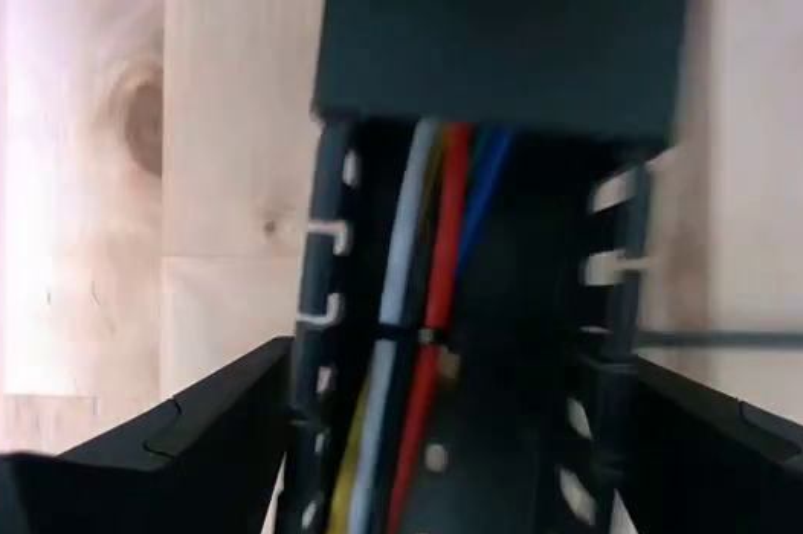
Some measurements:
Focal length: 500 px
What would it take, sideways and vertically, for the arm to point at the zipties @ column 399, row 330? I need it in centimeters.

left 1.0 cm / up 0.9 cm

